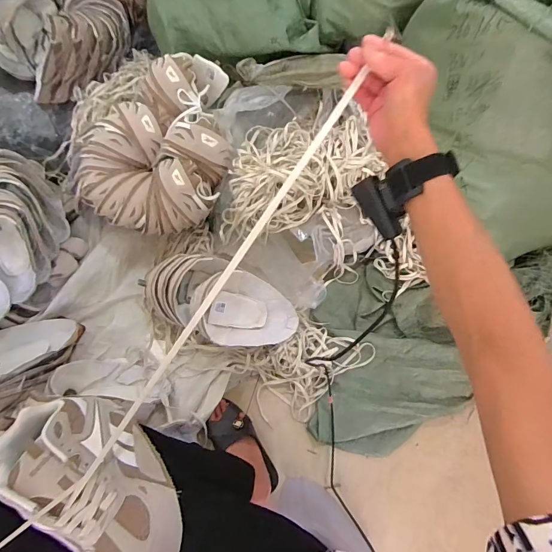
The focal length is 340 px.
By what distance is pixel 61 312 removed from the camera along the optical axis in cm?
85.6

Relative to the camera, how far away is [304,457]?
0.756 meters

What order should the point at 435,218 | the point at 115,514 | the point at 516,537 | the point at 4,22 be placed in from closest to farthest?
1. the point at 516,537
2. the point at 435,218
3. the point at 115,514
4. the point at 4,22

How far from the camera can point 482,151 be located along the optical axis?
70.8 centimetres

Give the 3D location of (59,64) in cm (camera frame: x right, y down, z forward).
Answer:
(-57.8, -56.4, 91.6)

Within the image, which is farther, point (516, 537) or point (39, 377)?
point (39, 377)

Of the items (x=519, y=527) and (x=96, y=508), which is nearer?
(x=519, y=527)

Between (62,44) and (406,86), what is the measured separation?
99.8 centimetres

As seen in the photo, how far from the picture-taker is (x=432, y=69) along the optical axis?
0.327 metres

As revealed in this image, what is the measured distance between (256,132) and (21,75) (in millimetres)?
753

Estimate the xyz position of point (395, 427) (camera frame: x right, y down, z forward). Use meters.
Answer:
(0.264, 0.334, 0.756)

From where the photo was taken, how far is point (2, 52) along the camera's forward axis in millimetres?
962

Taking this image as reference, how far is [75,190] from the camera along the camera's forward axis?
34.01 inches

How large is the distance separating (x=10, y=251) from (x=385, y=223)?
829mm

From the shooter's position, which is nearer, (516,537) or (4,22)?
(516,537)

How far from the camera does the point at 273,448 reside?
751mm

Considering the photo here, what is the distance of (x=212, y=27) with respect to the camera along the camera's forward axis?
35.56 inches

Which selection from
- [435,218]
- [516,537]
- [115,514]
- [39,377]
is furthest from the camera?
[39,377]

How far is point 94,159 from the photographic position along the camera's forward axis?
0.795 m

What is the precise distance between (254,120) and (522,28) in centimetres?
54.2

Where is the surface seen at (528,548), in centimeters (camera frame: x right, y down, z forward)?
(12.4, 13.4, 16.8)

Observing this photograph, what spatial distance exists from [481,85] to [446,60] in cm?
8.5

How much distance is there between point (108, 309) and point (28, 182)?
355 millimetres
